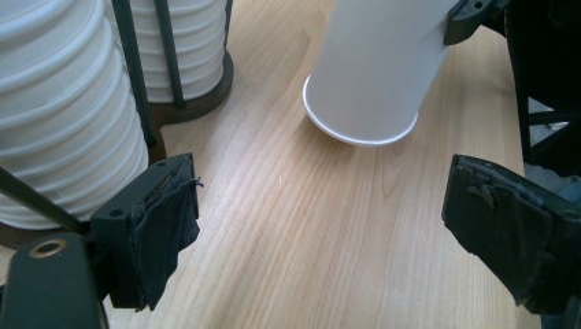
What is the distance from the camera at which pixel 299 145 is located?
23.7 cm

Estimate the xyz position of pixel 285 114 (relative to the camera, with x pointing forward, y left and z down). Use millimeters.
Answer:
(251, 4, -42)

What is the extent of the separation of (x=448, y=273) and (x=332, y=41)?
0.176 meters

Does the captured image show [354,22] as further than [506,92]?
No

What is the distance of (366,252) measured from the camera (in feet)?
0.665

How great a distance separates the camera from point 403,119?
0.622 ft

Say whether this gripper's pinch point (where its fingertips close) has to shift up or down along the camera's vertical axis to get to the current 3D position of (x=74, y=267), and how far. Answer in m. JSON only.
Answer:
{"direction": "down", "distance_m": 0.017}

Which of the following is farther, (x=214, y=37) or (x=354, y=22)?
(x=214, y=37)

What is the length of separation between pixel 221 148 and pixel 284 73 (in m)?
0.104

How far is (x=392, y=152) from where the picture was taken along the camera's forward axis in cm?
25.6

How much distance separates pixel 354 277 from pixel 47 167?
172 millimetres

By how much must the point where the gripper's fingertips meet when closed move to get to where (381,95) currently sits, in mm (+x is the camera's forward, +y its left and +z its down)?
(60, -43, -42)

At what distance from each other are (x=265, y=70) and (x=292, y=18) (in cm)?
9.5

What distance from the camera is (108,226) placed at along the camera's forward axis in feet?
0.202

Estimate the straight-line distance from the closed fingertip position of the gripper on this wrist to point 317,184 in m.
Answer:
0.112

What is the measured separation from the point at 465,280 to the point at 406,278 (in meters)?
0.047

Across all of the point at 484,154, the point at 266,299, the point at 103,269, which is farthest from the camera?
the point at 484,154

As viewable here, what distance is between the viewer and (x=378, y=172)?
0.794 ft

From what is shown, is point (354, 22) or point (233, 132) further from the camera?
point (233, 132)

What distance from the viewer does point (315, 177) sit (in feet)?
0.738

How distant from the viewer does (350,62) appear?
166 mm

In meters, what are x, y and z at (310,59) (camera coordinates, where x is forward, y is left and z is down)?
(0.296, -0.020, -0.105)

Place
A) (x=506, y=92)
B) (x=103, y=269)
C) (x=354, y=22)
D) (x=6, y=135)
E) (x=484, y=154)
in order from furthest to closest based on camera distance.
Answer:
1. (x=506, y=92)
2. (x=484, y=154)
3. (x=354, y=22)
4. (x=6, y=135)
5. (x=103, y=269)

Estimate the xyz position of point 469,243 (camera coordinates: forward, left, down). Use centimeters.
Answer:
(8.5, -5.2, 2.3)

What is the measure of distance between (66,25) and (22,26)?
1.3 centimetres

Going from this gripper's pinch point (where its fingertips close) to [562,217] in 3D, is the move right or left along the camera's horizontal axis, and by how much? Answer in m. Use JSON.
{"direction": "right", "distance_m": 0.045}

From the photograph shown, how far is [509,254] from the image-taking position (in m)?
0.072
